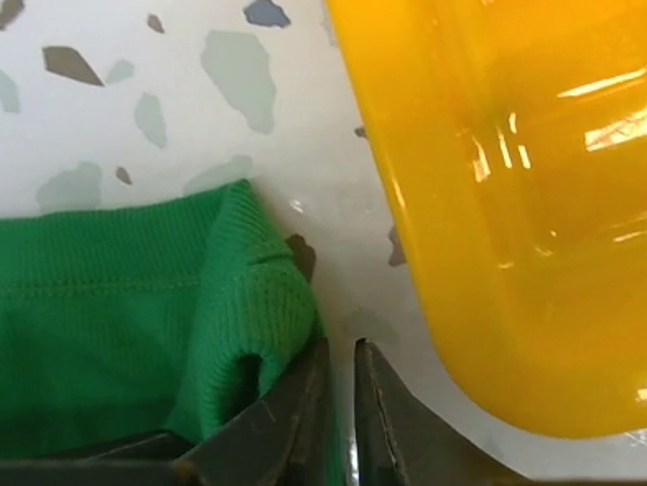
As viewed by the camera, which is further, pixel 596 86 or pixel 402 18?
pixel 596 86

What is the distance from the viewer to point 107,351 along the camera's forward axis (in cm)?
16.8

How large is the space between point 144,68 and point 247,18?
1.16 inches

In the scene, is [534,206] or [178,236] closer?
[534,206]

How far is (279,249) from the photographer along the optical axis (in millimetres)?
148

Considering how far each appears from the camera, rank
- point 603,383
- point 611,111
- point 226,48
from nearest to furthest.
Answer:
point 603,383 < point 611,111 < point 226,48

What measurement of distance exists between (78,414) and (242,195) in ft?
0.248

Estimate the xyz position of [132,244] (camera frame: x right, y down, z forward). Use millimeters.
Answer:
(-48, 1, 167)

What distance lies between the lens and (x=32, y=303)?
0.170m

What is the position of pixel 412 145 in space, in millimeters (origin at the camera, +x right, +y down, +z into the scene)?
(12, -13, 88)

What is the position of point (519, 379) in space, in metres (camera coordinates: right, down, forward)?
(0.027, 0.019, 0.088)

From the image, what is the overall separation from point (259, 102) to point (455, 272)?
0.282ft

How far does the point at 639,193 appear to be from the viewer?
0.136 meters

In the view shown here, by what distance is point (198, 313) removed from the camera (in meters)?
0.159

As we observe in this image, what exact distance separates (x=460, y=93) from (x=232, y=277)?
6.4cm

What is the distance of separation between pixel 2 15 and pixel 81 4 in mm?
24

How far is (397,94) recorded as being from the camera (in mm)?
87

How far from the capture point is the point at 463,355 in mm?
89

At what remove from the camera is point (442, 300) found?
0.089 meters

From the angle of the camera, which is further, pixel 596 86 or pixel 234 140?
pixel 234 140

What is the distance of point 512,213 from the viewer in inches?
5.59

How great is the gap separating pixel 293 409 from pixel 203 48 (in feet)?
0.319

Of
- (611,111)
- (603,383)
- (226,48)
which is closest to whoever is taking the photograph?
(603,383)
